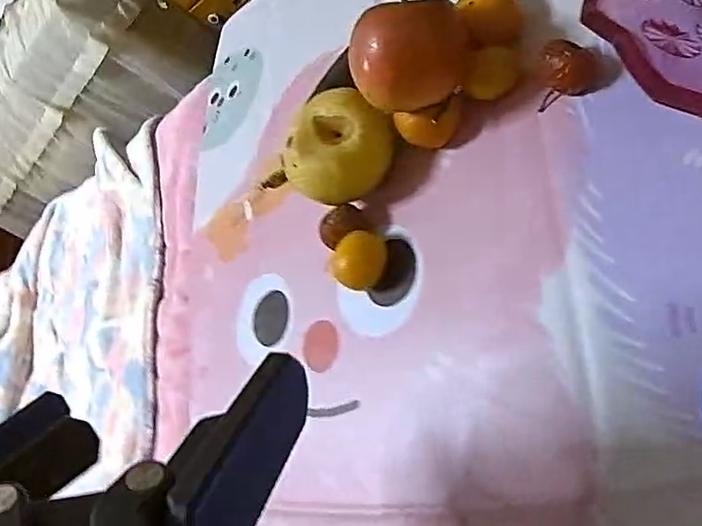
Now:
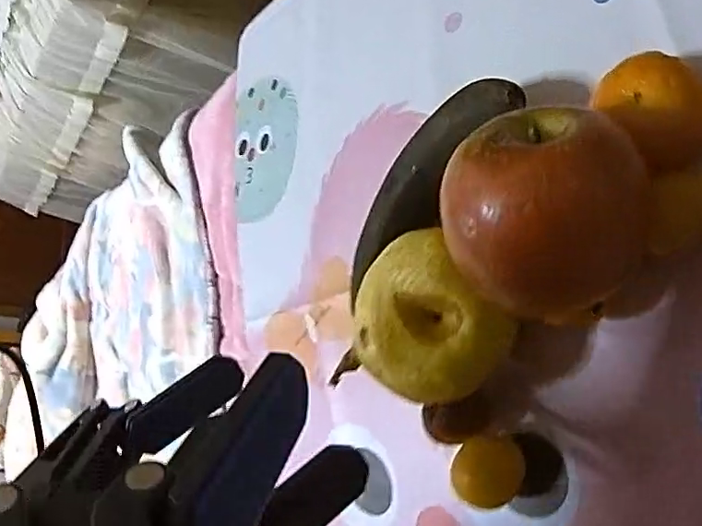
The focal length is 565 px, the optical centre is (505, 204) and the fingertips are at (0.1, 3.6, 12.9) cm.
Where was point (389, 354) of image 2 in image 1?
[304, 150]
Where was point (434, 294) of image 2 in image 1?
[339, 115]
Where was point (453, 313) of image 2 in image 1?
[348, 126]
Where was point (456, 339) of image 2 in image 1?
[348, 142]
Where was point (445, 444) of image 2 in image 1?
[331, 248]
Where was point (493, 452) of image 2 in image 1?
[366, 240]
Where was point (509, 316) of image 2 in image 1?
[385, 135]
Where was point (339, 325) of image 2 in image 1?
[270, 202]
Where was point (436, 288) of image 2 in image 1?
[340, 110]
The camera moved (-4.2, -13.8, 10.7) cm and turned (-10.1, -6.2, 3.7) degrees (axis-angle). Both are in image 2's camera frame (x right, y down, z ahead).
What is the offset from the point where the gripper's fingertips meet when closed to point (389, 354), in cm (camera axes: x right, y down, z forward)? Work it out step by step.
Match in image 1: (304, 150)
Lens distortion: small
Without the rotation = (304, 150) rotated by (10.1, 6.2, -3.7) degrees = (359, 61)
Parallax in y = 61 - 354 = -293 px
Pixels from centre = 61 - 204 = -143 px
Depth = (focal length · move down - pixels from centre · move ahead) / parallax = (565 · (-13.8) - (-143) · 10.7) / (-293) = (-7797 - (-1530.1)) / (-293) = -6266.9 / (-293) = 21.4 cm
Right of the camera ≈ -4.6 cm
Down from the camera ≈ 5.9 cm
From the fingertips = (right, down, depth) - fingertips = (-4.6, 5.9, 21.4) - (0.1, 3.6, 12.9) = (-4.7, 2.3, 8.5) cm
Between the fingers? no
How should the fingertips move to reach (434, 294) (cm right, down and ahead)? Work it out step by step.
Match in image 1: (339, 115)
Lens distortion: small
Without the rotation = (339, 115) rotated by (10.1, 6.2, -3.7) degrees = (389, 22)
Parallax in y = 22 - 294 = -272 px
Pixels from centre = 22 - 204 = -182 px
Depth = (focal length · move down - pixels from centre · move ahead) / parallax = (565 · (-13.8) - (-182) · 10.7) / (-272) = (-7797 - (-1947.4)) / (-272) = -5849.6 / (-272) = 21.5 cm
Right of the camera = (x - centre x) · depth / focal length = (434 - 505) · 21.5 / 565 = -2.7 cm
Down from the camera = (y - centre y) · depth / focal length = (294 - 204) · 21.5 / 565 = 3.4 cm
From the fingertips = (right, down, depth) - fingertips = (-2.7, 3.4, 21.5) - (0.1, 3.6, 12.9) = (-2.8, -0.2, 8.6) cm
Between the fingers? no
